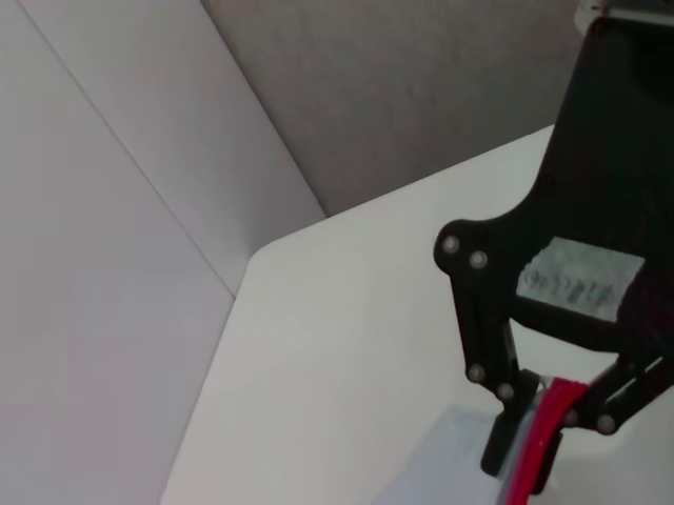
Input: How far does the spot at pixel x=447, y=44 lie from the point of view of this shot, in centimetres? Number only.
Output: 86.7
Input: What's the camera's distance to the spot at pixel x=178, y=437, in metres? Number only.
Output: 0.551
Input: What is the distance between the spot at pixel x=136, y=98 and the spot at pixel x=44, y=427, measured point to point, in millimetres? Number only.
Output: 350
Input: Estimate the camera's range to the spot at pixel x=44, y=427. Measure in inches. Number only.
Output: 17.0
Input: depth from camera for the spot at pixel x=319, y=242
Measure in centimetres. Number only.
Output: 70.0
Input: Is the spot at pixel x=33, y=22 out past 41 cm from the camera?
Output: Yep.
